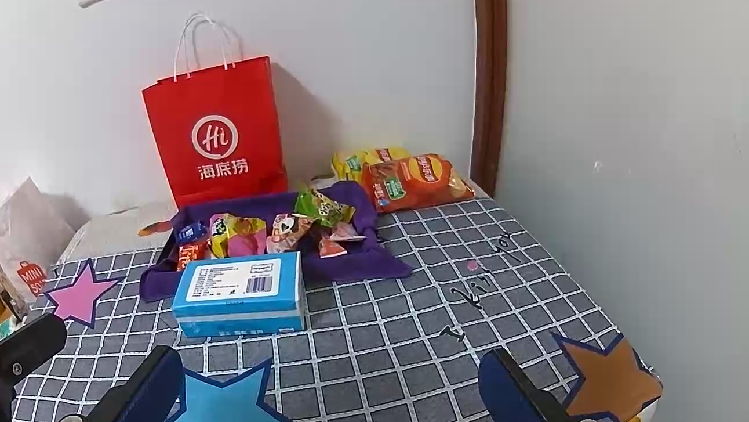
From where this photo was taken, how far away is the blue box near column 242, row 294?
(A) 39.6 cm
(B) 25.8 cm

A

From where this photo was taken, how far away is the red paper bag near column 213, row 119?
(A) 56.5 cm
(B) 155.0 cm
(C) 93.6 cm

A

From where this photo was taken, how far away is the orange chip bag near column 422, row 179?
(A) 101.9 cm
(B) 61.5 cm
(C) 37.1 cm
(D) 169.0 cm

B

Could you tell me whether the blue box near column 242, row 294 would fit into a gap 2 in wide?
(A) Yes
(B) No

B

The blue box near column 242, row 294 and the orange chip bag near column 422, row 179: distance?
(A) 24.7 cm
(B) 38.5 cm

B

